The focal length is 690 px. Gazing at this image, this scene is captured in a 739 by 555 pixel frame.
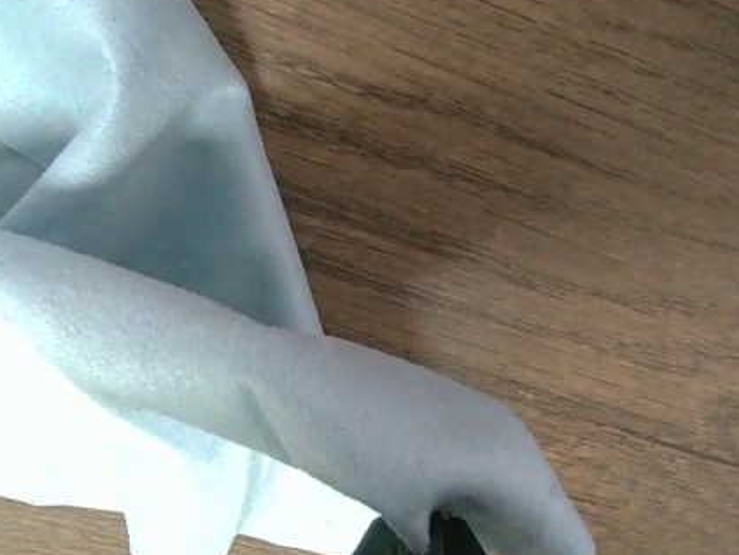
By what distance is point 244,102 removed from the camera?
11.5 cm

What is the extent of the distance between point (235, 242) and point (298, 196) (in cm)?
1.4

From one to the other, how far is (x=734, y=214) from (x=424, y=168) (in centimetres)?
5.9

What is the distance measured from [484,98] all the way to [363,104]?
0.02 meters

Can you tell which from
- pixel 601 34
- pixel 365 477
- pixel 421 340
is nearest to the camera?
pixel 365 477

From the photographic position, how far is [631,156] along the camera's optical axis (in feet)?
0.40

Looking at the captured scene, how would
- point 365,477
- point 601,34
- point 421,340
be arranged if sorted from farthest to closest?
point 421,340 → point 601,34 → point 365,477

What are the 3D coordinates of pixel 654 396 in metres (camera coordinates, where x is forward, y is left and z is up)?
(0.140, -0.060, -0.025)

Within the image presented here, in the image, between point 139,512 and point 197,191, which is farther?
point 139,512

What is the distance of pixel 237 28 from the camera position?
0.374 ft

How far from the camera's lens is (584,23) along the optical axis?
0.371 feet

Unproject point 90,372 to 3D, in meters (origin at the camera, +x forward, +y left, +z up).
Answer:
(0.093, 0.037, -0.013)

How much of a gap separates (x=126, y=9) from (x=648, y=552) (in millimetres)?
157

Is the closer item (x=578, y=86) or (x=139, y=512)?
(x=578, y=86)

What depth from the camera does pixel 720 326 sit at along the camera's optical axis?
0.13 meters

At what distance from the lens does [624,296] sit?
13.2cm

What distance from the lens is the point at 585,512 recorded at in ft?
0.50

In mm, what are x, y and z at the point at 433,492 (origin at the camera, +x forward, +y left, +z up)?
(82, -8, -26)

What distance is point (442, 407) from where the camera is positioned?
0.08 metres

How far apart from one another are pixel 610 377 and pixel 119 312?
0.317 ft

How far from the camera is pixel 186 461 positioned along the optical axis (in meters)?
0.14
